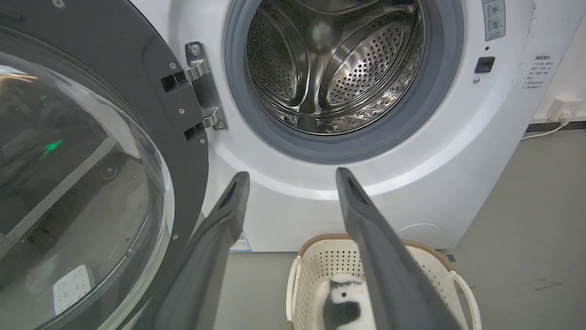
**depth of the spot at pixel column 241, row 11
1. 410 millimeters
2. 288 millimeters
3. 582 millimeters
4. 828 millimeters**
2

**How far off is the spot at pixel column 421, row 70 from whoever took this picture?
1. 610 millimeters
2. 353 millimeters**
2

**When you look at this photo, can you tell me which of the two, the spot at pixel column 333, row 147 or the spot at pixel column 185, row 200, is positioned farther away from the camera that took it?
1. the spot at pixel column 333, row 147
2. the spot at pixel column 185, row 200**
1

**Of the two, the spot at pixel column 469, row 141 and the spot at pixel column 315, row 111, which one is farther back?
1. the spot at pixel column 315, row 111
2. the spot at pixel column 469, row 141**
1

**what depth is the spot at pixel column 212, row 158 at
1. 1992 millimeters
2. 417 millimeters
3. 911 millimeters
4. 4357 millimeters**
2

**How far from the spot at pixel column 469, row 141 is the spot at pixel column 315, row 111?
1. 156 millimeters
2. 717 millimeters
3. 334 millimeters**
3

